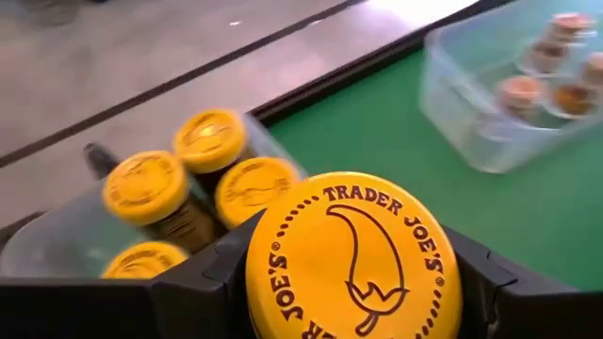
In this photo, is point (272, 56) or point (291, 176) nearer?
point (291, 176)

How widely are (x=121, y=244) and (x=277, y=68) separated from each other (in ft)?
4.741

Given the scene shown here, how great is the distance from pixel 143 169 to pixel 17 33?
2.541 m

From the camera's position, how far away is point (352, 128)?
13.44 inches

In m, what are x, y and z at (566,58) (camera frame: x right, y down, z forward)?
(0.281, -0.122, 0.323)

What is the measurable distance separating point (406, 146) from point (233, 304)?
0.294 meters

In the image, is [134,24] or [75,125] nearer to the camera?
[75,125]

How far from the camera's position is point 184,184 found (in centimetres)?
19.5

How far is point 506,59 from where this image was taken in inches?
14.88

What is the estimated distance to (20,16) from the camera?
1.979 meters

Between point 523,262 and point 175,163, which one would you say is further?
point 523,262

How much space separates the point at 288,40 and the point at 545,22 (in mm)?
1510

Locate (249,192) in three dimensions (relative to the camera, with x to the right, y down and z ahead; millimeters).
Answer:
(-33, 12, 185)

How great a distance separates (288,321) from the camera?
59 mm

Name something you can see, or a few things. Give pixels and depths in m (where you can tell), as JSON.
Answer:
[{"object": "clear tub", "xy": [57, 235]}, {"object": "yellow-lidded spice jar", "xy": [354, 259], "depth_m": 0.067}]

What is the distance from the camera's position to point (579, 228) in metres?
0.270

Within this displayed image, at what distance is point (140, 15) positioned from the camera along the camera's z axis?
190.7cm

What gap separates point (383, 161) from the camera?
0.318 m
